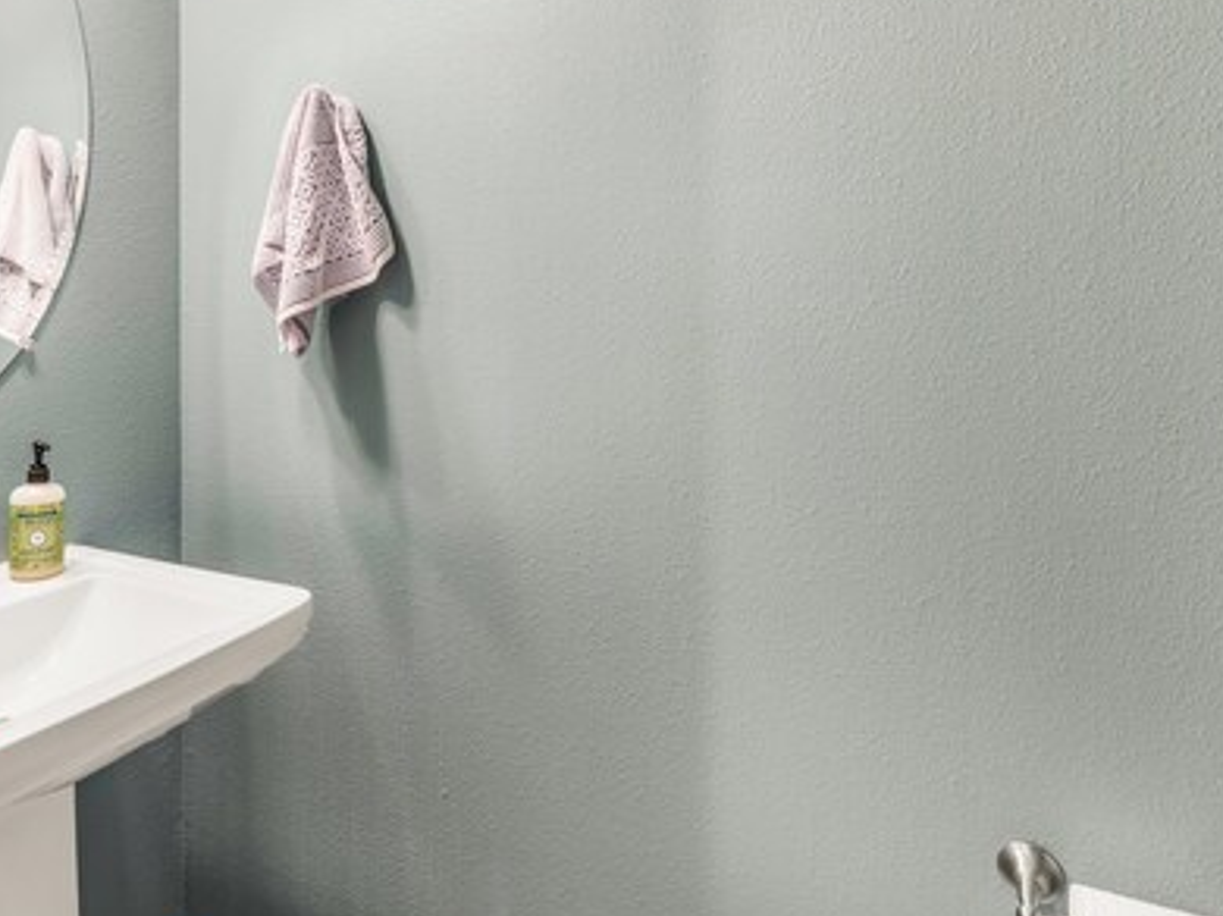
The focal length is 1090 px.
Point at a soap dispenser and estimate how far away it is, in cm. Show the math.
Pixel: (36, 525)
Edge pixels: (32, 581), (42, 443)
Apparent size = √((42 - 32)² + (581 - 443)²) = 138 px
Actual size ≈ 17.9 cm
Distance = focal length × actual size / apparent size = 1090 × 17.9 / 138 = 141.4 cm
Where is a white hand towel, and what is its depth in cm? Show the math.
Pixel: (318, 218)
Edge pixels: (299, 352), (337, 95)
Apparent size = √((337 - 299)² + (352 - 95)²) = 260 px
Actual size ≈ 35.2 cm
Distance = focal length × actual size / apparent size = 1090 × 35.2 / 260 = 147.6 cm
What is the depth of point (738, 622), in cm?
130.9
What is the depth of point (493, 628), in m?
1.464
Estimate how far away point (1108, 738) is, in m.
1.136
